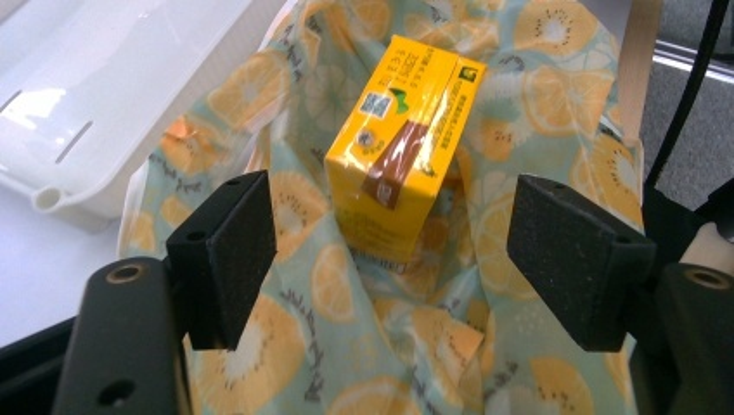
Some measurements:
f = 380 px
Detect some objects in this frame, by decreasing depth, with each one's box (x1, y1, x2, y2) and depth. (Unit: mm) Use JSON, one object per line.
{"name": "orange-print fabric cloth", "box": [121, 0, 642, 413], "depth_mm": 141}
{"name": "yellow box", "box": [325, 36, 485, 268], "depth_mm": 125}

